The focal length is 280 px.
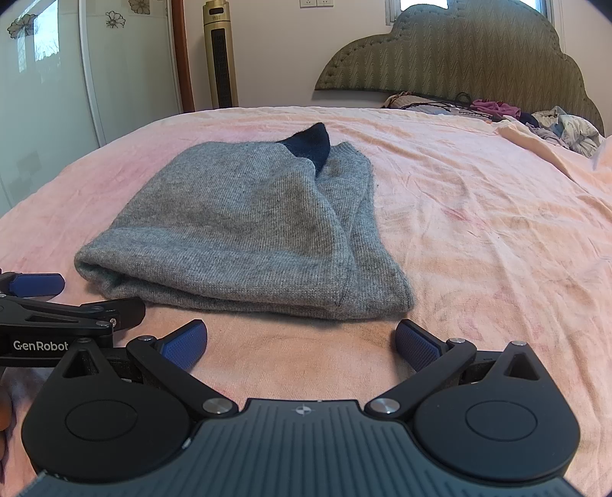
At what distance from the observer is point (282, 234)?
188 mm

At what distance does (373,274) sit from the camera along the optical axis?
156 millimetres

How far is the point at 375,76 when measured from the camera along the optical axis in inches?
47.46

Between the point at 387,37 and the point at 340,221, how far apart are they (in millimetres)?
1442

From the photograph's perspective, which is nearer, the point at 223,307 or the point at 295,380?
the point at 295,380

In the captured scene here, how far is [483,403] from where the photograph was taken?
5.0 centimetres

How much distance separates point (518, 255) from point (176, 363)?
0.240m

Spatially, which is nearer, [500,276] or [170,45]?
[500,276]

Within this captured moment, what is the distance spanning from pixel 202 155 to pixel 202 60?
59.11 inches

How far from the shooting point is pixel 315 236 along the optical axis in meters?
0.172

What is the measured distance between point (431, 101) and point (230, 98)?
0.949 metres

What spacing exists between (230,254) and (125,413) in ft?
0.420

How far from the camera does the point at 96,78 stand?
0.701 m

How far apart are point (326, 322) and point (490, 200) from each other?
229mm

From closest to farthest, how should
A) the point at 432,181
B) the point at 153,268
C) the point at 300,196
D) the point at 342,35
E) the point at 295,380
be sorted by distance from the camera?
the point at 295,380, the point at 153,268, the point at 300,196, the point at 432,181, the point at 342,35

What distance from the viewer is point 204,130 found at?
1.739ft

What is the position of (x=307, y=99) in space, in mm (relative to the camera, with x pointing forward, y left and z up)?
(1363, -17, 840)

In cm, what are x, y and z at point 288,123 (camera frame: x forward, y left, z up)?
(52.6, 3.3, 26.7)

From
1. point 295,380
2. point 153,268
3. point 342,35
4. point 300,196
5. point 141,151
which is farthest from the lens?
point 342,35

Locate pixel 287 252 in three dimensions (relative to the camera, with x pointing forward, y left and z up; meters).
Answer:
(0.174, 0.010, 0.003)

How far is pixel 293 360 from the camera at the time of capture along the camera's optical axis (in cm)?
13.8

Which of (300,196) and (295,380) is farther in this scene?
(300,196)

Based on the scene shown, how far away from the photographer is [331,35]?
3.681ft
